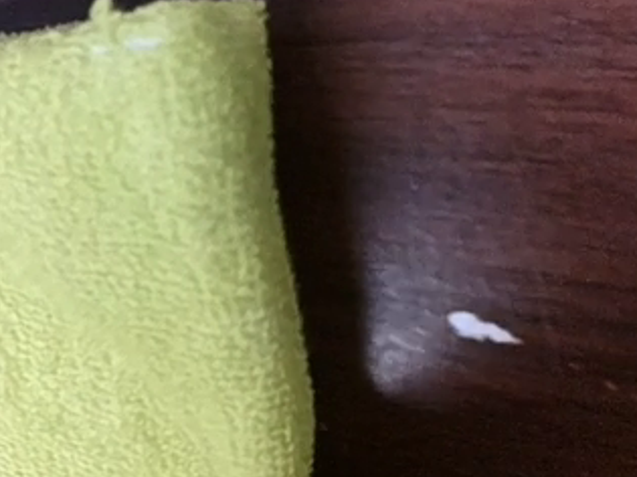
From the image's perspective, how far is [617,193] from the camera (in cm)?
7.4

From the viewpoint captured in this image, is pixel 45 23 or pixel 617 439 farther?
pixel 45 23

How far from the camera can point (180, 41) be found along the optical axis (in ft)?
0.27

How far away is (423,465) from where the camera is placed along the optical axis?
91 mm

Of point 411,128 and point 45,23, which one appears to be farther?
point 45,23

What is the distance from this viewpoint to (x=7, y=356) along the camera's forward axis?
0.370ft

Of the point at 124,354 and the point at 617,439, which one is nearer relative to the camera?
the point at 617,439

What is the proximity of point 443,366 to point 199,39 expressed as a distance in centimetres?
5.2

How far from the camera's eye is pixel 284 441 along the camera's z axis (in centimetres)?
9.1

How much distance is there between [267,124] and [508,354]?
42 mm

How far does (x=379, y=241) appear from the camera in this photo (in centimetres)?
8.7

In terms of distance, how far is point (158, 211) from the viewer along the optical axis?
89 millimetres

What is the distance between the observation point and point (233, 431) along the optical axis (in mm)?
93

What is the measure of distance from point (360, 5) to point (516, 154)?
27 mm

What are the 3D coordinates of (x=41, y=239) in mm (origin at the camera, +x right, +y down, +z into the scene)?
(-43, 1, 101)

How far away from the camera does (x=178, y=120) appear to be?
3.30 inches

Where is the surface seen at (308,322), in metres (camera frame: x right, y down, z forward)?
(-0.001, 0.012, 0.094)

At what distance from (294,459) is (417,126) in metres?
0.05

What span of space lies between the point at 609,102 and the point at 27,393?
103 mm

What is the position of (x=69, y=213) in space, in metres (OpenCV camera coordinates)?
(-0.037, -0.003, 0.097)

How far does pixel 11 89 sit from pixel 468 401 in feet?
0.26
